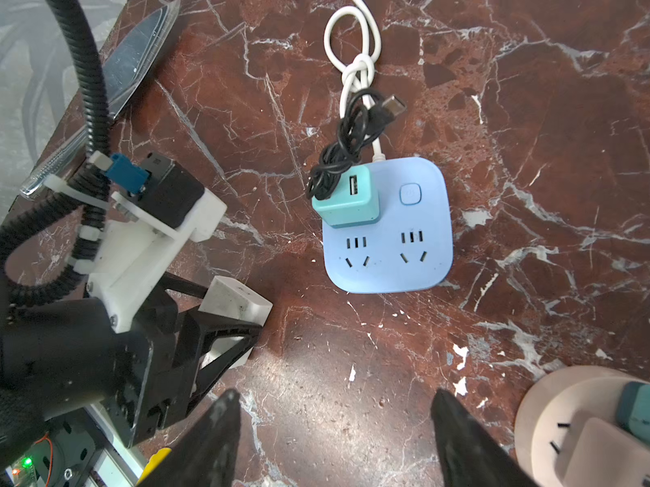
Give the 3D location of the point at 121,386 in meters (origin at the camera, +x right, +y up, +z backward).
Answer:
(-0.116, -0.076, -0.160)

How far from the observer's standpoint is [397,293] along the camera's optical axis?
0.751ft

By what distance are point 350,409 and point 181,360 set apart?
136 mm

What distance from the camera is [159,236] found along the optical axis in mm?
167

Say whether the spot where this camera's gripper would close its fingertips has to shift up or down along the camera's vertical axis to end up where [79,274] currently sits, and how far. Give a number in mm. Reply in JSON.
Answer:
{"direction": "up", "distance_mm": 37}

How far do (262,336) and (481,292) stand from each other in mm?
192

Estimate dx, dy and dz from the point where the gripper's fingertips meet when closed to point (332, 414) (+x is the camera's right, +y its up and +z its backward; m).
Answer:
(0.003, -0.082, -0.133)

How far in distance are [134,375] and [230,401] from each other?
101 mm

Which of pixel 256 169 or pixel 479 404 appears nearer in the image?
pixel 479 404

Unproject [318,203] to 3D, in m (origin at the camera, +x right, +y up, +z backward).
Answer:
(-0.004, 0.025, -0.180)

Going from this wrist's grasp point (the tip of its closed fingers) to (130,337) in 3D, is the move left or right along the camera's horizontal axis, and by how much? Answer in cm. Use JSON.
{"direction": "left", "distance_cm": 11.3}

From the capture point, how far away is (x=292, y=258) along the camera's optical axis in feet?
0.861

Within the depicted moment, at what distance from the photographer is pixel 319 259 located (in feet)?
0.834

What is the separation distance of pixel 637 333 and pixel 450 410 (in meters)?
0.200

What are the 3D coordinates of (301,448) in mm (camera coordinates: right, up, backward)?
(-20, -161, -230)

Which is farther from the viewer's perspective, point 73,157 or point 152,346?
point 73,157

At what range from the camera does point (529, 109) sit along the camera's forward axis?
0.222m

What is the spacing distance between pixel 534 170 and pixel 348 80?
17.5cm

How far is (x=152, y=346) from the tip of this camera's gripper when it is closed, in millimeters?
105

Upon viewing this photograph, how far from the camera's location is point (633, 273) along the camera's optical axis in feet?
0.603

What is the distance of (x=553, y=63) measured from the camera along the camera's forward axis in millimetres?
222

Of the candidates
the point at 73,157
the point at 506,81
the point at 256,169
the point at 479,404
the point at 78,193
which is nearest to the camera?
the point at 78,193

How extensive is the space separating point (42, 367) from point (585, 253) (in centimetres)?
33.3

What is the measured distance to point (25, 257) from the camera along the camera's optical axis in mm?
378

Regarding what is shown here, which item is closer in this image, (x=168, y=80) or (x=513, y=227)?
(x=513, y=227)

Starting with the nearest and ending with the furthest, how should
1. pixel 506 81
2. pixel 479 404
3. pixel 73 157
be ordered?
pixel 479 404
pixel 506 81
pixel 73 157

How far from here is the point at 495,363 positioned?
199 mm
